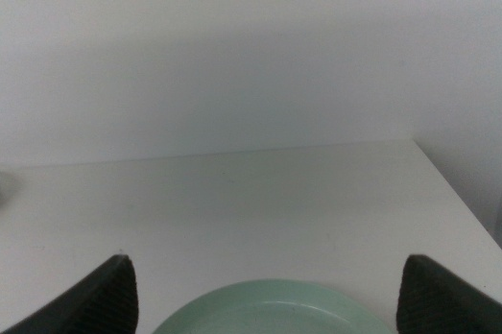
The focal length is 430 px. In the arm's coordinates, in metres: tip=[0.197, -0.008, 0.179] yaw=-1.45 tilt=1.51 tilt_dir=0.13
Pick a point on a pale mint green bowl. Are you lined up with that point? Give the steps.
Pale mint green bowl: pixel (277, 312)
Where the gripper would land, going straight down: below the picture
Gap right in the picture ≈ 0.004 m
Gap up in the picture ≈ 0.183 m
Picture right, in the arm's axes = (cos(yaw), sin(yaw)) = (cos(-1.45), sin(-1.45)) = (0.121, -0.993)
Picture up, in the arm's axes = (-sin(yaw), cos(yaw)) = (0.993, 0.121)
Move = gap right · picture right + gap up · picture up = 0.004 · (0.121, -0.993) + 0.183 · (0.993, 0.121) = (0.182, 0.018) m
New position = tip + move = (0.197, -0.008) + (0.182, 0.018) = (0.379, 0.010) m
Distance to move = √(0.182² + 0.018²) = 0.183 m
Lined up (within 0.02 m)? 0.183 ≥ 0.02, so no
